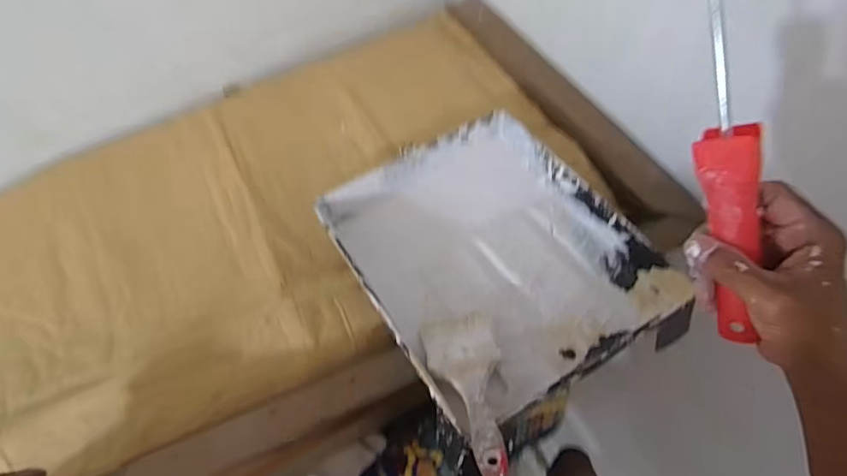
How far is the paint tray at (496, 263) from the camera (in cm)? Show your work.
Opposite edges: (436, 140), (584, 375)
Physical size: about 32.9 cm
Size in the image = sqrt((584 - 436)^2 + (375 - 140)^2) = 278 px
Focal length: about 480 px
Distance = focal length * physical size / size in the image = 480 * 32.9 / 278 = 56.8 cm
